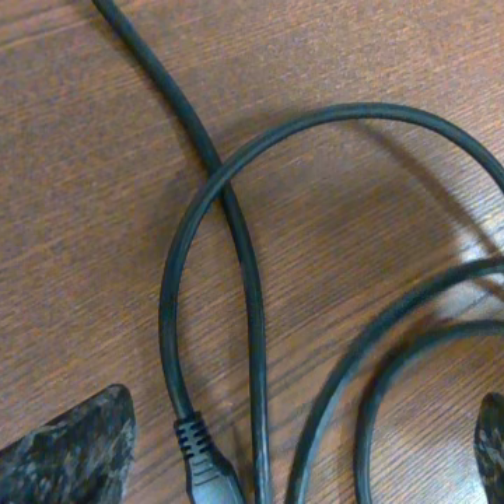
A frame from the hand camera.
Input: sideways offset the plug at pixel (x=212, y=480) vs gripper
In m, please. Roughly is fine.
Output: The off-center distance of the plug at pixel (x=212, y=480) from the gripper centerline is 0.03 m to the left.
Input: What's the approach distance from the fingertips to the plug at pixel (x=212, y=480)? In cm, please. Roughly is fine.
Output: The fingertips would draw even with the plug at pixel (x=212, y=480) after a forward move of 3 cm.
